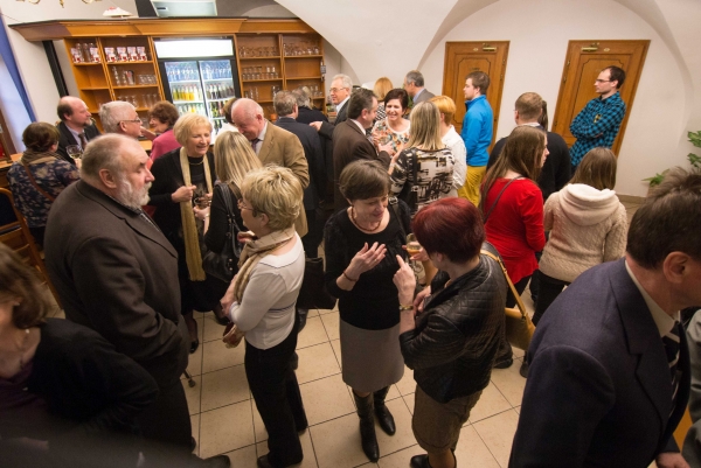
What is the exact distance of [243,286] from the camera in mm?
1481

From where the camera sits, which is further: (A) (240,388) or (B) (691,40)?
(B) (691,40)

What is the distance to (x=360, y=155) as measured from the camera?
9.41 ft

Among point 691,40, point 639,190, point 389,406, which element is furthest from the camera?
point 639,190

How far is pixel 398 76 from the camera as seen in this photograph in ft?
19.7

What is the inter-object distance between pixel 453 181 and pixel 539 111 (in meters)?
0.87

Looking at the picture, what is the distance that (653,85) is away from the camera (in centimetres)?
511

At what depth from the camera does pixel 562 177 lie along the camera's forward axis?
2.98m

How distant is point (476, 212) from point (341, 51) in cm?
589

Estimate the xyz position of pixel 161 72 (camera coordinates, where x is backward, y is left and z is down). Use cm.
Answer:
(-582, 310, -265)

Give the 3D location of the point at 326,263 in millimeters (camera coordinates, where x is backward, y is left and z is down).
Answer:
(-1747, 118, 144)

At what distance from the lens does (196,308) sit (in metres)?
2.76

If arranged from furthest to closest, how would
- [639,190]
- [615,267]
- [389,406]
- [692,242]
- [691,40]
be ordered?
[639,190], [691,40], [389,406], [615,267], [692,242]

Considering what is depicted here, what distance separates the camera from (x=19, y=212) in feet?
9.51

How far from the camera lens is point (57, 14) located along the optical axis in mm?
6035

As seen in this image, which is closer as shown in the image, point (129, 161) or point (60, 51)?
point (129, 161)

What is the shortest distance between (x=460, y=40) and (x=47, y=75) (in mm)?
6942

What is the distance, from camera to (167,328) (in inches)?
57.2

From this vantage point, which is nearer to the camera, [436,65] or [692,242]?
[692,242]

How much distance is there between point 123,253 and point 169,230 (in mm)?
1284

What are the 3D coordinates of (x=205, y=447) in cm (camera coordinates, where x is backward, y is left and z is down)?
(-210, 86, 126)

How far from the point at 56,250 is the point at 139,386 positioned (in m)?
0.60

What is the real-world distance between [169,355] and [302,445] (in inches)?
41.6
